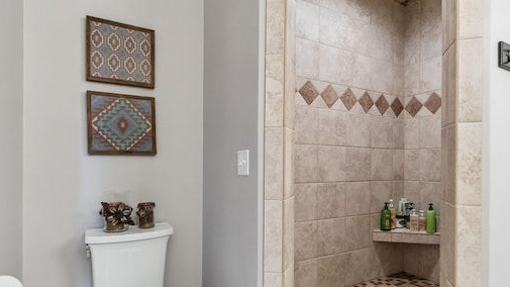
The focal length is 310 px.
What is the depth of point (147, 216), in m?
1.865
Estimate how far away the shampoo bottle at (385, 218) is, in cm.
309.2
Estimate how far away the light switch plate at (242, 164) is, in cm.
152.1
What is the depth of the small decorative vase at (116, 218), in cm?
176.5
